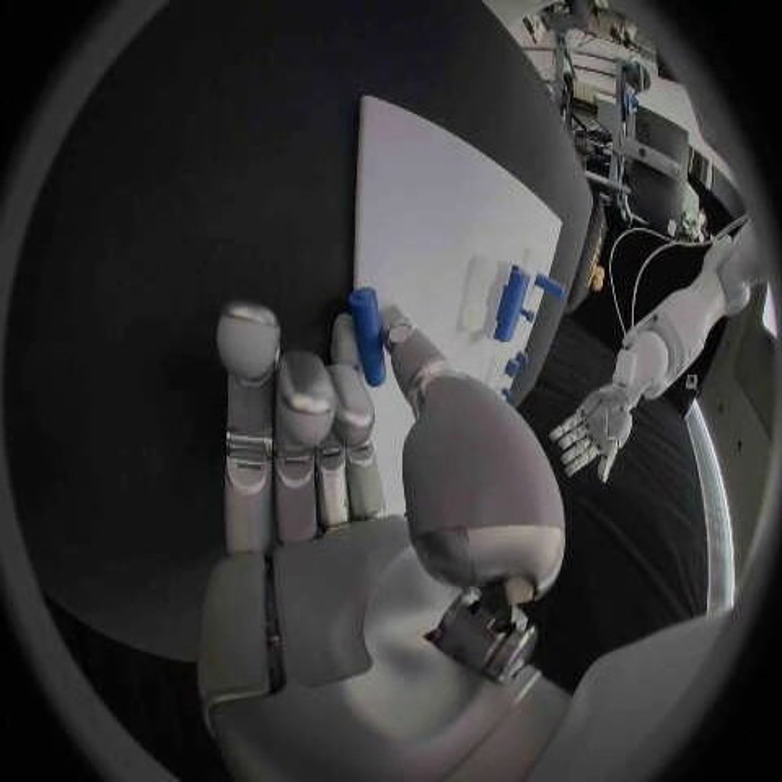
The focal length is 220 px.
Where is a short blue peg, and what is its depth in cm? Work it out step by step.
Pixel: (369, 334)
Edge pixels: (359, 289), (381, 384)
Size in the image = √((381 − 359)² + (384 − 289)²) = 98 px
Real size ≈ 5.3 cm
Depth = focal length × real size ÷ size in the image = 220 × 5.3 ÷ 98 = 11.9 cm
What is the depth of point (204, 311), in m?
0.08
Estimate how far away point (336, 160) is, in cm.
8.0
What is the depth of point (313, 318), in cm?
11.3
